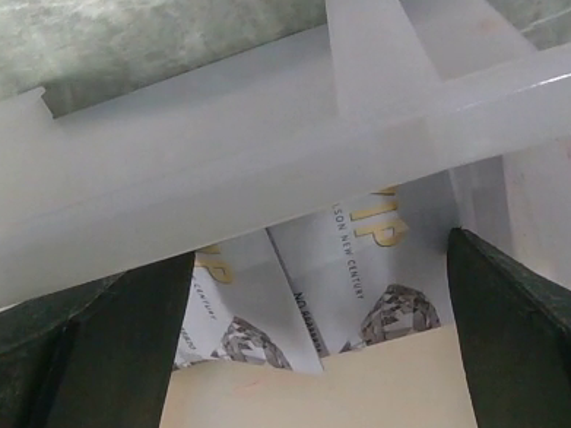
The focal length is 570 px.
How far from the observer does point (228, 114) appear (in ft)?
0.395

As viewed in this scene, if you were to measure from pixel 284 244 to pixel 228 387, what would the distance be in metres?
0.058

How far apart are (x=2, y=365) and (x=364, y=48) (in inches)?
2.75

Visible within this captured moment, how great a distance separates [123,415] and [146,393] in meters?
0.012

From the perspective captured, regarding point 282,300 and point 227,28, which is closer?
point 227,28

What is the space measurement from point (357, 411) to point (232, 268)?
0.187 ft

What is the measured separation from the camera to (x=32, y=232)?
0.086 meters

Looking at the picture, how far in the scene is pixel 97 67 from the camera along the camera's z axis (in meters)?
0.149

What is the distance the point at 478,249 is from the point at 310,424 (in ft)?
0.285

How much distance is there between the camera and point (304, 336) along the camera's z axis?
185mm

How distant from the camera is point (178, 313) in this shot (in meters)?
0.137

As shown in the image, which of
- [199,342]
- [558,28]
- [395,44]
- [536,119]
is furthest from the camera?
[199,342]

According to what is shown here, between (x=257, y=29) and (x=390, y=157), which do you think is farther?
(x=257, y=29)

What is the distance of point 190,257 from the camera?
0.479ft

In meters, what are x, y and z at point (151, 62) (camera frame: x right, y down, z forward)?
(-0.035, -0.039, 0.147)

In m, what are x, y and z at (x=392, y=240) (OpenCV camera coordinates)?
(0.031, 0.007, 0.165)

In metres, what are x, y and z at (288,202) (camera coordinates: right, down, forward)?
(0.000, -0.002, 0.080)

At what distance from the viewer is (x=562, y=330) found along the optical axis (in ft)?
0.260

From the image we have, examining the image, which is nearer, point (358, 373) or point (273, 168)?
point (273, 168)

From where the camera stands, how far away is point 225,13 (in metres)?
0.139

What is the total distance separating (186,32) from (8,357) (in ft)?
0.315

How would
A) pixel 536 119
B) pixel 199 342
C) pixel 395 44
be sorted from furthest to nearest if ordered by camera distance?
1. pixel 199 342
2. pixel 395 44
3. pixel 536 119

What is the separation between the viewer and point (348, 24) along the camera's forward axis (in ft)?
0.351
